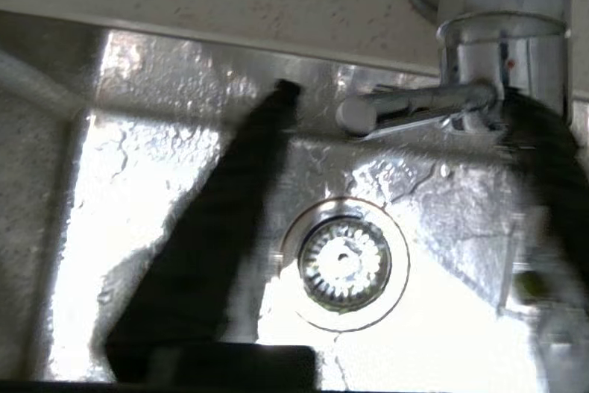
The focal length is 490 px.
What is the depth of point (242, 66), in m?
0.252
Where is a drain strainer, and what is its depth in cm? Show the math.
Pixel: (343, 275)
Edge pixels: (344, 197), (344, 330)
Size in pixels = 330 − 197 = 133 px
Physical size ≈ 11.1 cm
Distance = focal length × physical size ÷ size in pixels = 490 × 11.1 ÷ 133 = 40.9 cm
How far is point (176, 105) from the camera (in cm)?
37.1
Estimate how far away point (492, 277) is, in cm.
43.0
